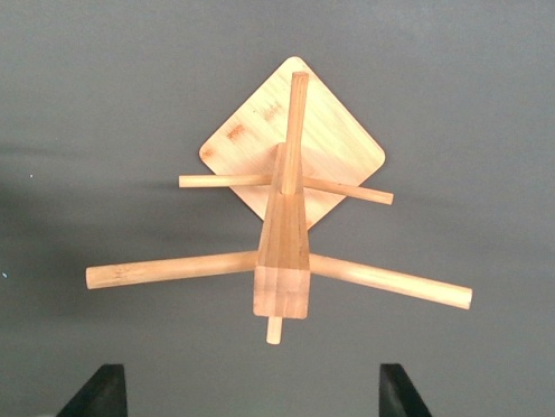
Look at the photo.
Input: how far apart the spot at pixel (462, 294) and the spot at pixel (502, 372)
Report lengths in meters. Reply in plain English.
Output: The estimated distance from the spot at pixel (502, 372) to the spot at pixel (462, 294) is 0.493 m.
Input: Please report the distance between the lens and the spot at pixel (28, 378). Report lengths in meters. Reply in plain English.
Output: The spot at pixel (28, 378) lies at roughly 0.621 m from the camera.
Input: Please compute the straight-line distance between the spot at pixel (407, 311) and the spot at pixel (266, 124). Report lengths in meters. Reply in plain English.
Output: A straight line from the spot at pixel (407, 311) to the spot at pixel (266, 124) would be 0.304 m long.
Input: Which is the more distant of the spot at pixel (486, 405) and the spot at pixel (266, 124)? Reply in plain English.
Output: Between the spot at pixel (486, 405) and the spot at pixel (266, 124), the greater distance from the camera belongs to the spot at pixel (486, 405).
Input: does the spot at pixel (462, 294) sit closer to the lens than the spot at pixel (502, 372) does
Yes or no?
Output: Yes.
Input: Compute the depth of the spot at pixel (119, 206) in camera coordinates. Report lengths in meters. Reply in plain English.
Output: In camera coordinates, the spot at pixel (119, 206) has a depth of 0.544 m.
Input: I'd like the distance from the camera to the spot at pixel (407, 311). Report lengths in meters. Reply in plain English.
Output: From where the picture was taken, the spot at pixel (407, 311) is about 0.569 m away.
